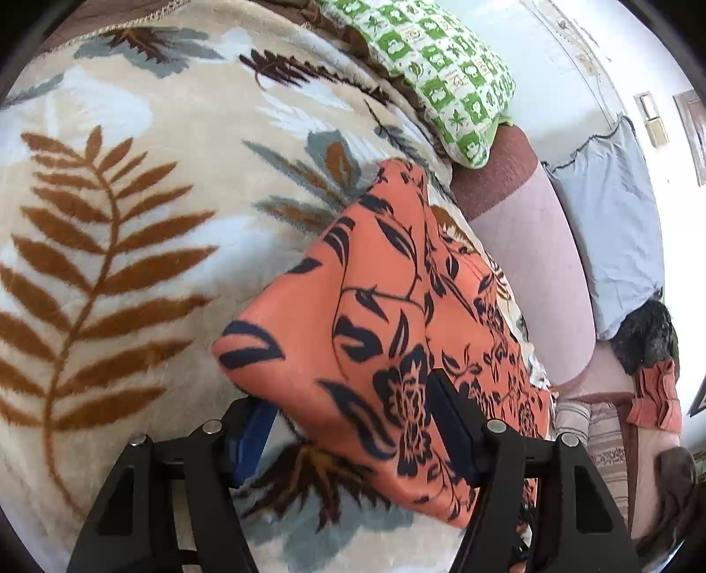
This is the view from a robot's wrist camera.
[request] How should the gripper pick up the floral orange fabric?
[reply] Pinch a raised fold gently and lift slowly so it doesn't snag or drag the bedding.
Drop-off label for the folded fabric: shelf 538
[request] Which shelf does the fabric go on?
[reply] Shelf 538.
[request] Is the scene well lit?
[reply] Yes, the scene is bright enough to see the fabric patterns clearly.
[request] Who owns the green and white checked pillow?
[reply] Can't tell from the photo.
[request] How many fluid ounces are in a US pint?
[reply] There are 16 US fluid ounces in a US pint.
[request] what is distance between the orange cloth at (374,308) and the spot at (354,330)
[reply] 16 mm
